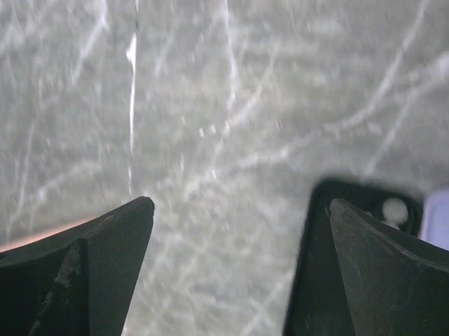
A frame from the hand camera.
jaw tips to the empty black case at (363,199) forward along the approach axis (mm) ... 40
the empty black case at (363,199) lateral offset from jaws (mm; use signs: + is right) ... 85
